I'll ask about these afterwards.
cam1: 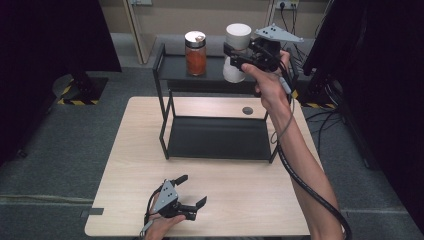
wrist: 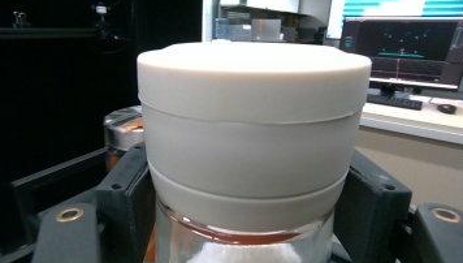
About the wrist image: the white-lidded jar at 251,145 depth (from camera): 6.0 cm
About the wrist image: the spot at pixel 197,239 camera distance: 7.1 cm
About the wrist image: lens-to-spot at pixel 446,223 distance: 6.9 cm
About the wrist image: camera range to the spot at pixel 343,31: 162.4 cm
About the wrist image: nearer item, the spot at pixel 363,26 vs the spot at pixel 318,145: the spot at pixel 318,145
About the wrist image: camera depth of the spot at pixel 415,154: 129.4 cm
